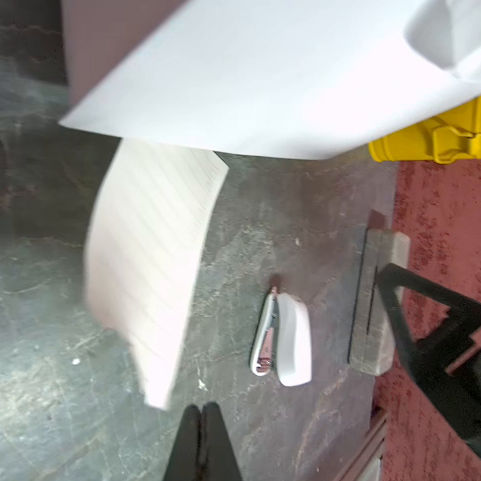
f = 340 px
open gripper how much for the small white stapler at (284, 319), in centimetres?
4.0 cm.

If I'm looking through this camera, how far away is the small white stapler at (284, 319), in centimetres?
25.2 cm.

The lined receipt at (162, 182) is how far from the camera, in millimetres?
178 mm.

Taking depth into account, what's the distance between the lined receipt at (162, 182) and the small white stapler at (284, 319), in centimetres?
14.0 cm.

